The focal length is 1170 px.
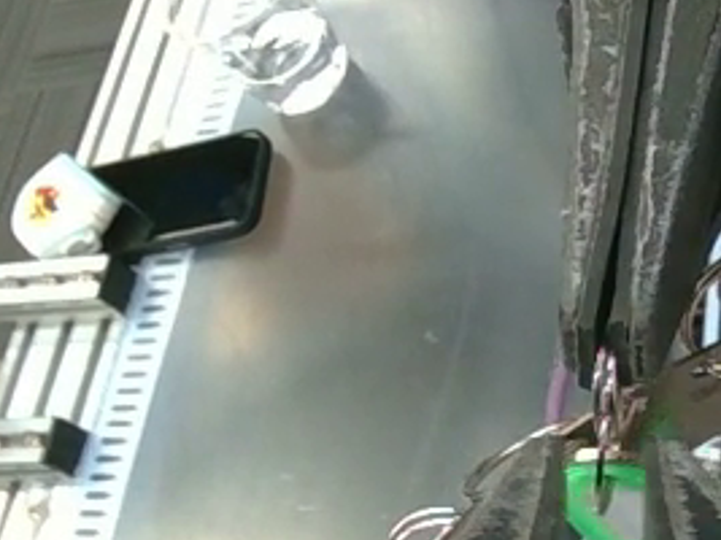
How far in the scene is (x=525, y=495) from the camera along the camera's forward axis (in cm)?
11.9

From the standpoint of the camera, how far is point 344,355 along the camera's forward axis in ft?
2.236

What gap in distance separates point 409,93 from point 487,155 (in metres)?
0.084

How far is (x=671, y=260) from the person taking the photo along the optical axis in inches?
5.45

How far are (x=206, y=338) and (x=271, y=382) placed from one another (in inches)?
2.44

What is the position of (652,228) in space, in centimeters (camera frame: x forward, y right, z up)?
(13.6, 3.5, 0.5)

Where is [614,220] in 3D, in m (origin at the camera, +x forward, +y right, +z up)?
(0.140, 0.031, 0.006)

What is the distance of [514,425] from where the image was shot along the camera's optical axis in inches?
23.77

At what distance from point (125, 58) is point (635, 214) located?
0.816 metres

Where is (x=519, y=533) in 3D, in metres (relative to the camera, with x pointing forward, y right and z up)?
(0.107, 0.015, -0.024)

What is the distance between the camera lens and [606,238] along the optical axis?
14.0 centimetres

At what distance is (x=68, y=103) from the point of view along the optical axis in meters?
2.336

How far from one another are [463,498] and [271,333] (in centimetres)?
17.6

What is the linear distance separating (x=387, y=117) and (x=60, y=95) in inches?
67.51

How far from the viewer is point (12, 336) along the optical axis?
32.39 inches

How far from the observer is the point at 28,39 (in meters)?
2.503

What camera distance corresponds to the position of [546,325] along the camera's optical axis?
623 millimetres
